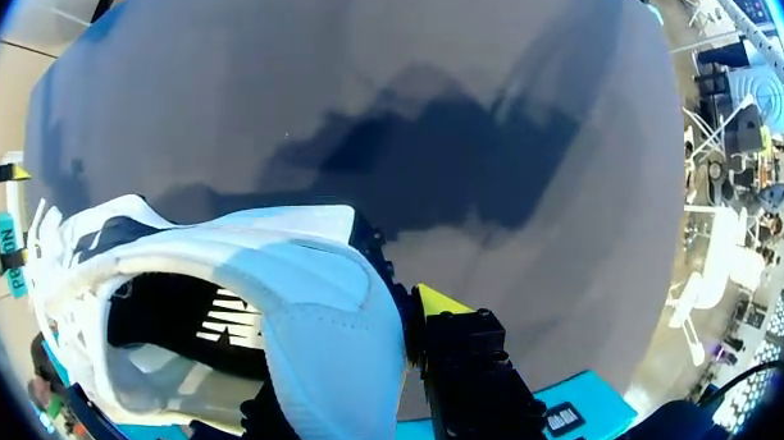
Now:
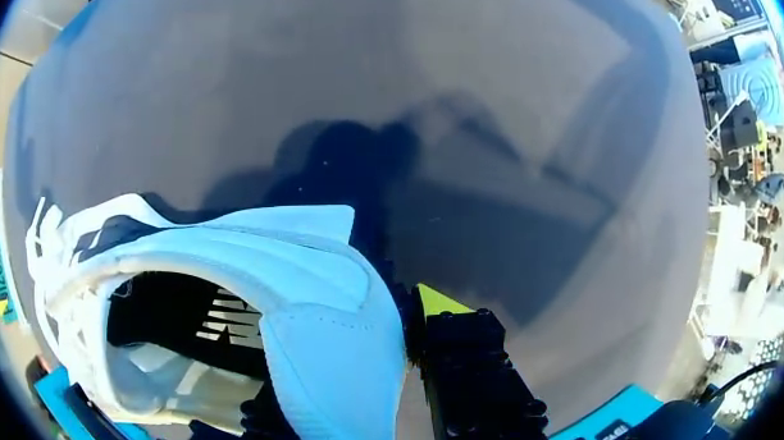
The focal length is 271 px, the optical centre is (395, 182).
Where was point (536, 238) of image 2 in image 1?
[448, 197]
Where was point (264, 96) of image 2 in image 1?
[251, 90]
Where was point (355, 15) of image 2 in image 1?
[313, 30]
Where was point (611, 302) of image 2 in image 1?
[544, 272]
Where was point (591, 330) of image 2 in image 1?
[521, 295]
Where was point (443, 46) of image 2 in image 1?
[376, 49]
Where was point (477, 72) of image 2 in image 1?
[400, 67]
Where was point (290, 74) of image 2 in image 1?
[268, 75]
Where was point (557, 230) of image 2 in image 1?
[470, 194]
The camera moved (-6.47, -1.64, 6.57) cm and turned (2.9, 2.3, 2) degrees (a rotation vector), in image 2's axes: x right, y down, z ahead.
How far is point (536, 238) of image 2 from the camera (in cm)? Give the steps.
Same point in image 1: (448, 197)
Lens distortion: too large to triangulate
Estimated depth: about 17.7 cm
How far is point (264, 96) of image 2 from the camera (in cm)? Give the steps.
Same point in image 1: (251, 90)
Lens distortion: too large to triangulate
Estimated depth: about 15.5 cm
